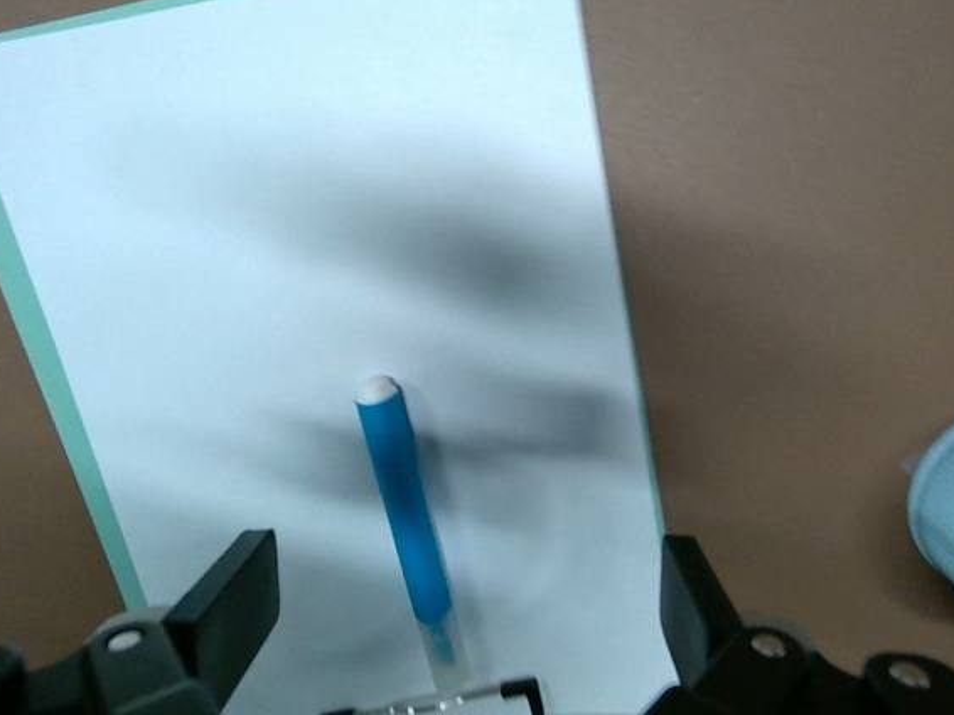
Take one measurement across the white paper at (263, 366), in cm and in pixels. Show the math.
True size ≈ 22.2 cm
Edge pixels: (47, 403), (626, 306)
Apparent size = √((626 − 47)² + (403 − 306)²) = 587 px
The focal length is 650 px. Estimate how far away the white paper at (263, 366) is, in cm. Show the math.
Depth = focal length × true size ÷ apparent size = 650 × 22.2 ÷ 587 = 24.6 cm
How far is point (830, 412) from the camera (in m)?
0.25
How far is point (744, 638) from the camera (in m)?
0.11
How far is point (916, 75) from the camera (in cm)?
22.1
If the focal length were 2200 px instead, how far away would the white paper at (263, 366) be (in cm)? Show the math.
Depth = focal length × true size ÷ apparent size = 2200 × 22.2 ÷ 587 = 83.2 cm
